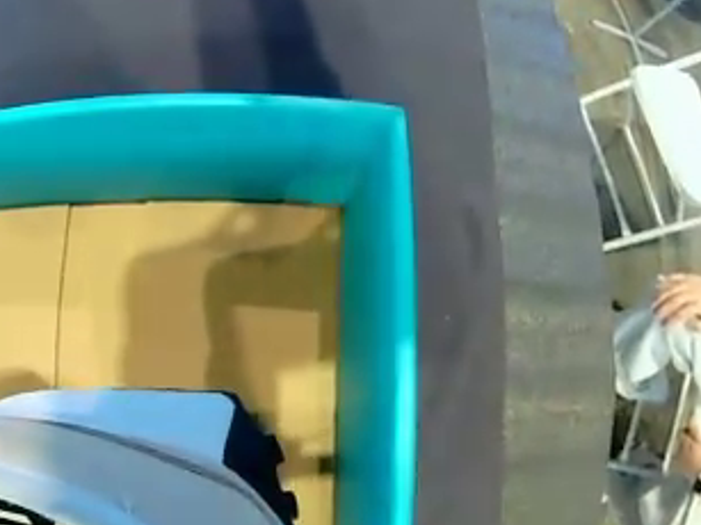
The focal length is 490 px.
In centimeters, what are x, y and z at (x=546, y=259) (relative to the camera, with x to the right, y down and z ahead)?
(17.2, -0.9, 40.1)

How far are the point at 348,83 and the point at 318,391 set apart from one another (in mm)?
258

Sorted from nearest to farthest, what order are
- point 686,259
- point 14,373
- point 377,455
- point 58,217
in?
point 377,455 < point 14,373 < point 58,217 < point 686,259

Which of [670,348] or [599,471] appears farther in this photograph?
[670,348]

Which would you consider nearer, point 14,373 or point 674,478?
point 14,373

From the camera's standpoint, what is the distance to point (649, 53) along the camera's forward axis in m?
1.67

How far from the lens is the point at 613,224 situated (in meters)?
1.36

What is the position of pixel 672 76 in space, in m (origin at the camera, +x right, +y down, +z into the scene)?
(0.852, -0.543, 1.014)

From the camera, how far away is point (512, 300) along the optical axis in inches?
15.14

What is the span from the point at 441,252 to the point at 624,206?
134.8 cm

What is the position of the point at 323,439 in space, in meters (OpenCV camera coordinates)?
(-0.019, 0.124, 0.322)

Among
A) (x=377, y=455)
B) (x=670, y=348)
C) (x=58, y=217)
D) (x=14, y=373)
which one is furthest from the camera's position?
(x=670, y=348)

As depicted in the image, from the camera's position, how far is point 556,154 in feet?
1.41

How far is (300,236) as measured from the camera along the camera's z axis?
35.5 cm

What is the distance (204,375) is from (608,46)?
1966 millimetres

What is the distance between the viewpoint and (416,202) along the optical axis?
0.39 metres

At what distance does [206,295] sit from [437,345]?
17.6 cm

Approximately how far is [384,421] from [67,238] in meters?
0.27

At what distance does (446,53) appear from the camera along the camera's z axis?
0.43 metres

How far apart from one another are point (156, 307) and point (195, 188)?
0.09 meters

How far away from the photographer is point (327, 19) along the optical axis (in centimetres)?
41.4

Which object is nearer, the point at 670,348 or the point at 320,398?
the point at 320,398

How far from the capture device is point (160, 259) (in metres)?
0.33
